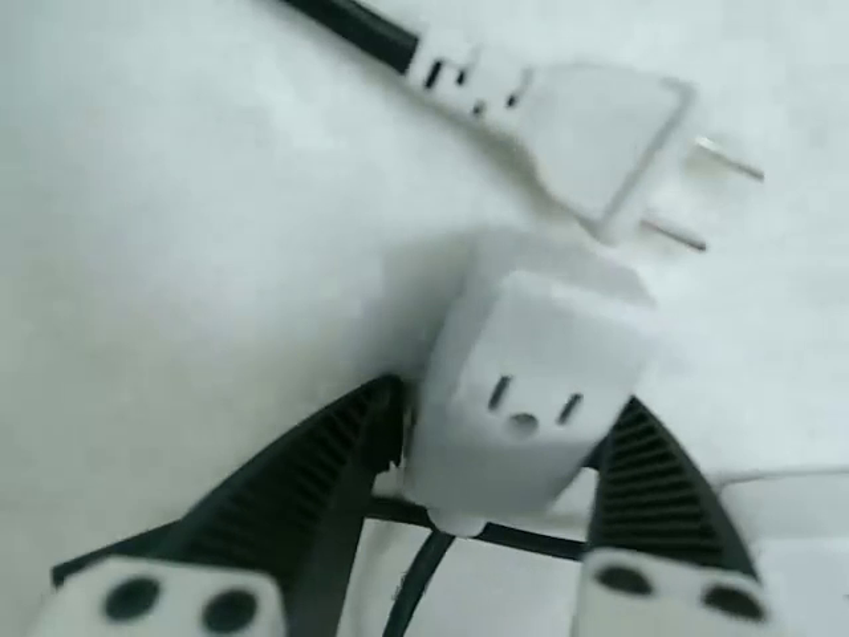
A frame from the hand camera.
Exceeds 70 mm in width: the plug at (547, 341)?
No

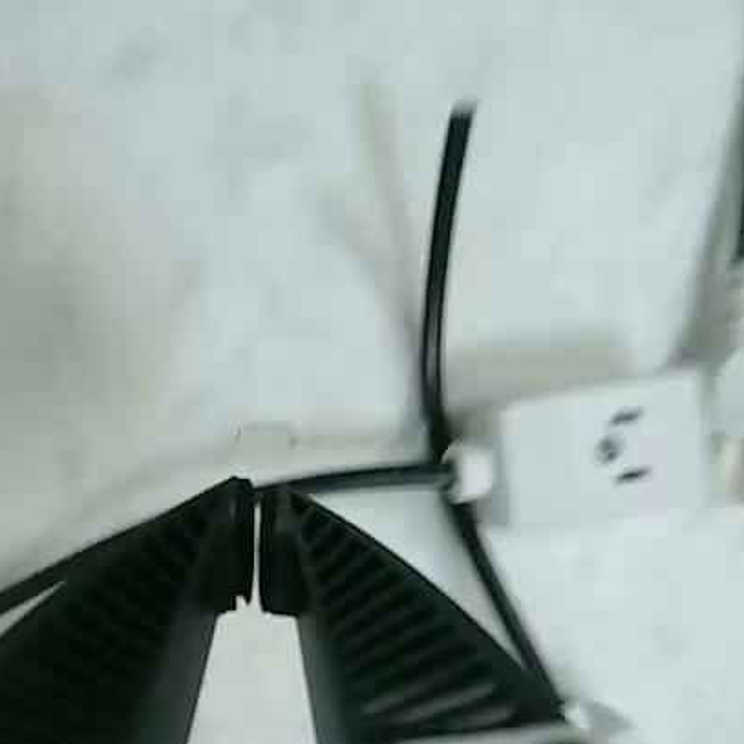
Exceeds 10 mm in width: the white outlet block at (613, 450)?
Yes

